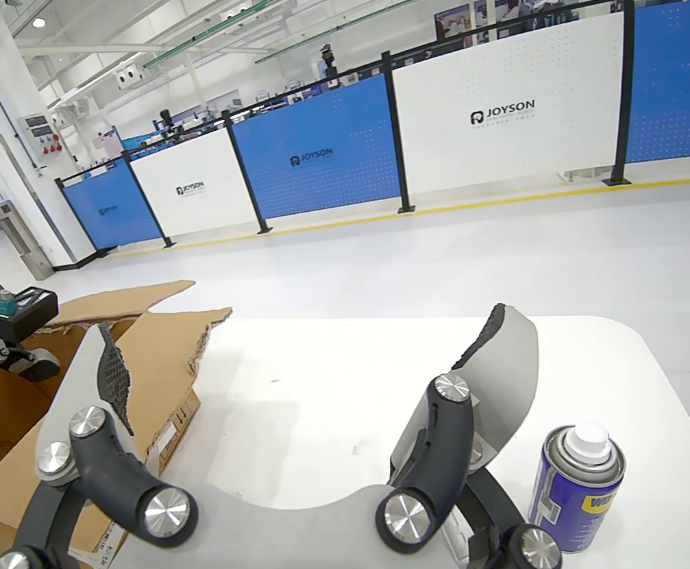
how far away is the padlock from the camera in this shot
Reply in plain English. This image doesn't seem to have a padlock in it.
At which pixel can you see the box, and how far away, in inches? column 154, row 352, 11 inches
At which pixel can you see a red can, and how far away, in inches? I can't see the red can here.
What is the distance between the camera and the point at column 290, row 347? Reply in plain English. 20 inches, roughly.
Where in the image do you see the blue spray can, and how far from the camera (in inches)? column 573, row 488, 8 inches
